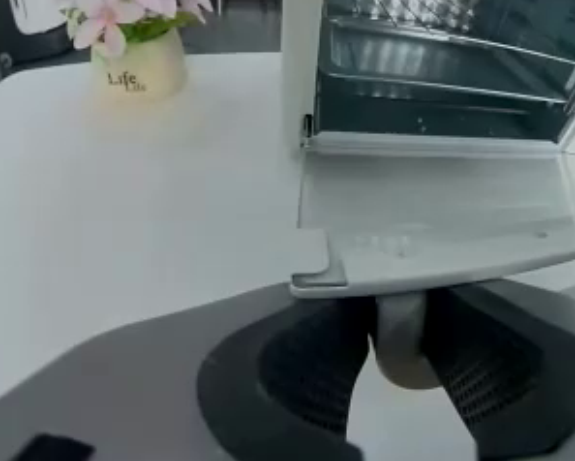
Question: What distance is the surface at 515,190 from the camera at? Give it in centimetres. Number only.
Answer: 23.8

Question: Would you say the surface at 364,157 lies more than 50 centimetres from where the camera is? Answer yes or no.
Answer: no

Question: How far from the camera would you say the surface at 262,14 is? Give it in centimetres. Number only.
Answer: 250.1

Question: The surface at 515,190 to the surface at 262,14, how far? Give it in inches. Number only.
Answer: 123.2

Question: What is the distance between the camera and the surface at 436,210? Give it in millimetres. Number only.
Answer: 234

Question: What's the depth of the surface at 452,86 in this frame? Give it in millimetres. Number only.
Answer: 242

